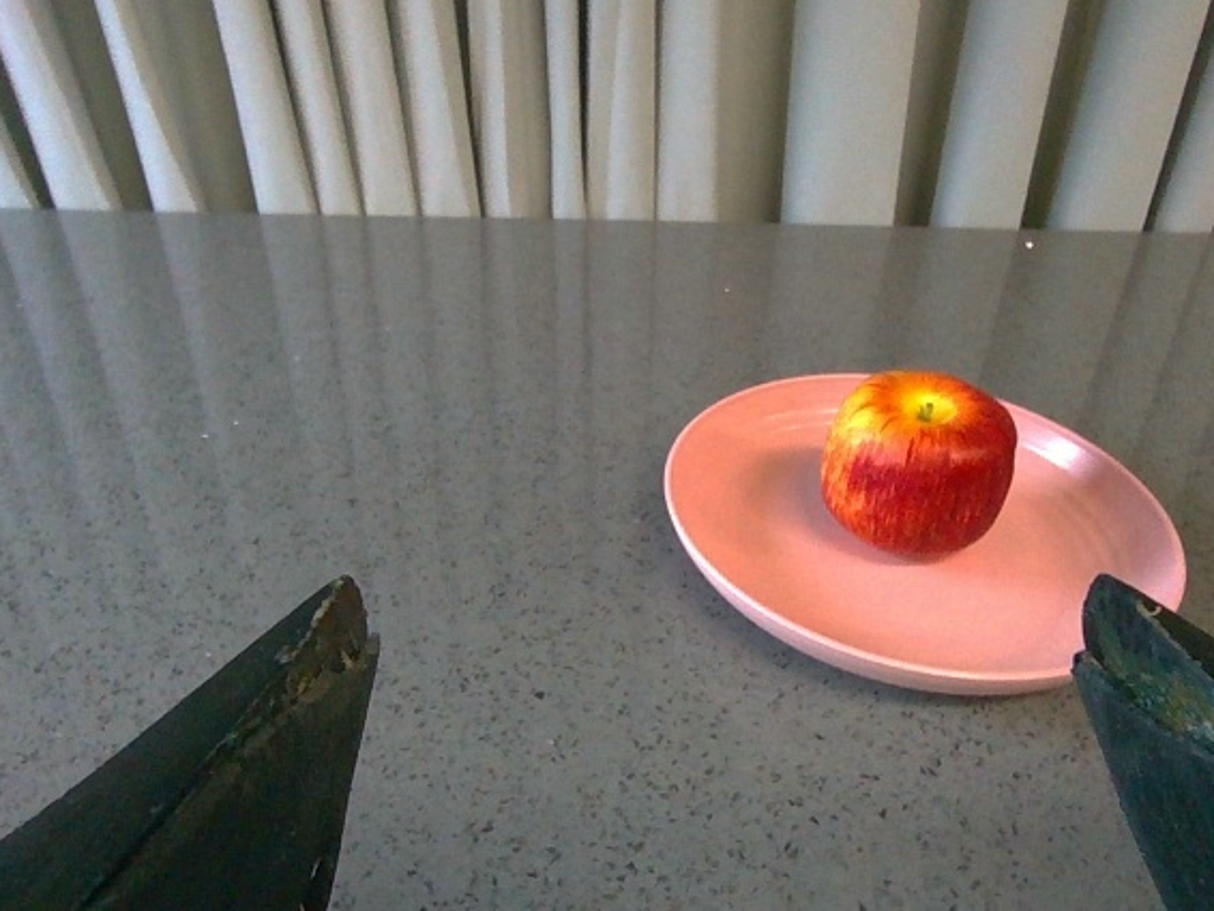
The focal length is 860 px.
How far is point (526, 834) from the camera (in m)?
0.237
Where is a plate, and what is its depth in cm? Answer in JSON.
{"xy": [955, 622], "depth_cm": 31.0}
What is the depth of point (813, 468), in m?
0.392
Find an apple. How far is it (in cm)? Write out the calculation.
Location: (916, 464)
Opposite edges: (828, 433), (1007, 492)
Size in the image = √((1007 - 828)² + (492 - 433)²) = 188 px
Physical size ≈ 6.8 cm
Depth = focal length × physical size / size in the image = 860 × 6.8 / 188 = 31.1 cm
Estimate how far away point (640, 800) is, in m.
0.248
